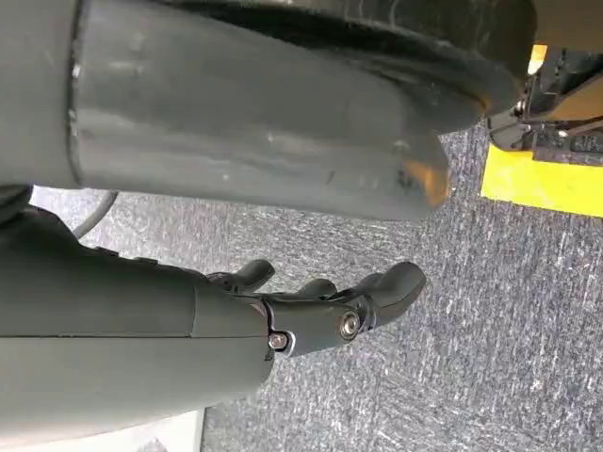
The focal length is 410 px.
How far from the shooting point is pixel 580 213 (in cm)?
54.8

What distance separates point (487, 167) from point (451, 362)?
0.330m

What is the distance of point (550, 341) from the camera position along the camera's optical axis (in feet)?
1.884

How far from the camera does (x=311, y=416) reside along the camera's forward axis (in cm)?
90.3

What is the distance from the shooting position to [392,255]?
30.11 inches

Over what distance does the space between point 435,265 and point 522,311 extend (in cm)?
15.4

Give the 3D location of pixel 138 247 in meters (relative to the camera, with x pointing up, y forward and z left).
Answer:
(-0.078, 1.514, 0.600)

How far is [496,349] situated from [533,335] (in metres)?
0.064

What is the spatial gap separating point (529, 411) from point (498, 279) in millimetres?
202

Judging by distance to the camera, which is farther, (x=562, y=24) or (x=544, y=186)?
(x=544, y=186)

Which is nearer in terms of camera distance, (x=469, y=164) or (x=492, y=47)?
(x=492, y=47)

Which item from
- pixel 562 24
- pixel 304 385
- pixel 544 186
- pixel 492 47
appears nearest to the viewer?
pixel 492 47

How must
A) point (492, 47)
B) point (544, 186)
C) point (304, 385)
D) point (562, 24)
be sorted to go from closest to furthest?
point (492, 47) < point (562, 24) < point (544, 186) < point (304, 385)

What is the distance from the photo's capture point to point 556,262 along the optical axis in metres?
0.569

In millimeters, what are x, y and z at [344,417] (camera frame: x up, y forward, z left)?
(-399, 841, -90)

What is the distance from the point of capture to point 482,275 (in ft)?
2.114

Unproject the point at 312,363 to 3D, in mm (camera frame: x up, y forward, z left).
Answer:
(-308, 905, -25)

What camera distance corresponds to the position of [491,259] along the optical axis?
63.5 centimetres

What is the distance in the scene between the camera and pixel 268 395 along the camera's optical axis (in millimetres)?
998

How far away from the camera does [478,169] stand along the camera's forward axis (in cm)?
64.9

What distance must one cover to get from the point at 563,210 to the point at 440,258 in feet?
0.665

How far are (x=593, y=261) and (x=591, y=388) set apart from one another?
17.5cm

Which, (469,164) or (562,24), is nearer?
(562,24)
